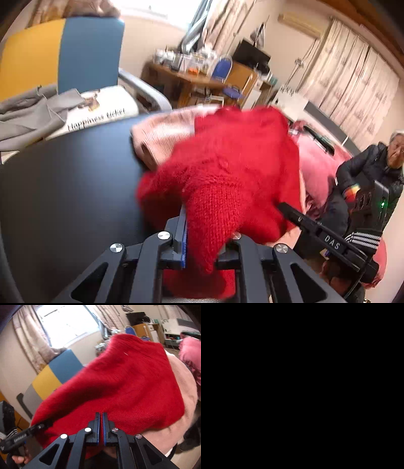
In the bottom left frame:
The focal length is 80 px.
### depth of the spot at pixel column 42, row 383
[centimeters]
Roughly 84.3 centimeters from the viewpoint.

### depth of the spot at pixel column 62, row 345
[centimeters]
Roughly 105.2 centimeters from the viewpoint.

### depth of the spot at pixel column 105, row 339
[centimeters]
Roughly 118.4 centimeters from the viewpoint.

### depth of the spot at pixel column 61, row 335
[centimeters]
Roughly 96.6 centimeters from the viewpoint.

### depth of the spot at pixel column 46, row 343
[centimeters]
Roughly 68.7 centimeters from the viewpoint.

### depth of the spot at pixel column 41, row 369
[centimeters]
Roughly 85.3 centimeters from the viewpoint.

